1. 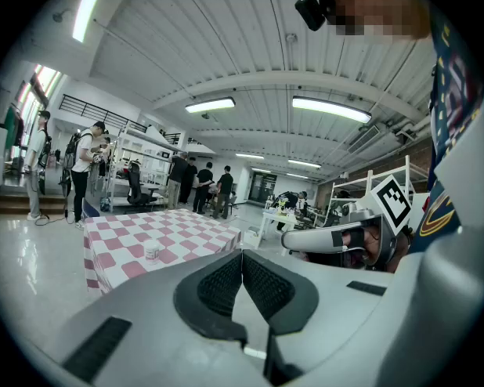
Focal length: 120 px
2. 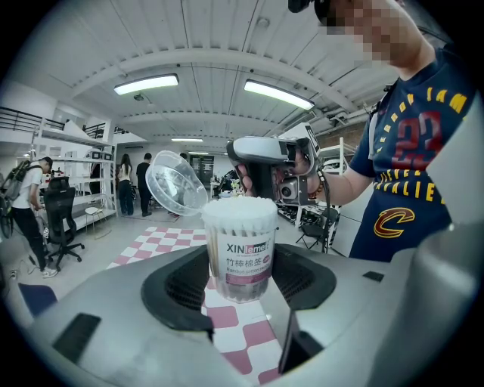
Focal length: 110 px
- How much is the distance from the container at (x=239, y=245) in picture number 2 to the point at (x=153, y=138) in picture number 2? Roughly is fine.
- 6.1 m
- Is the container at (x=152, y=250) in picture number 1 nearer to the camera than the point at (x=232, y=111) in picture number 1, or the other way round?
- the container at (x=152, y=250) in picture number 1
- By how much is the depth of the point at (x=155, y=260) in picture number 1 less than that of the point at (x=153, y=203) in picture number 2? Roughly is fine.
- 3.0 m
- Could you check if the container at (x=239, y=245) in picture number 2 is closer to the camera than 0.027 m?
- no
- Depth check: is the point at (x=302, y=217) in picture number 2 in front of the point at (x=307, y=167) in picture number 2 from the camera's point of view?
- no
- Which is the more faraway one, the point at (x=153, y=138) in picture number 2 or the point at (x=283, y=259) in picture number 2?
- the point at (x=153, y=138) in picture number 2
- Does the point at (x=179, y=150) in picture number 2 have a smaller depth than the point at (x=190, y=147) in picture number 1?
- yes
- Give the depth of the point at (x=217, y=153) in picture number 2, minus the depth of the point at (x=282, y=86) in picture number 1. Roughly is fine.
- 3.7 m
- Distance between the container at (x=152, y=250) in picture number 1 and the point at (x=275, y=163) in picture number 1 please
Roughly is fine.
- 5.6 m
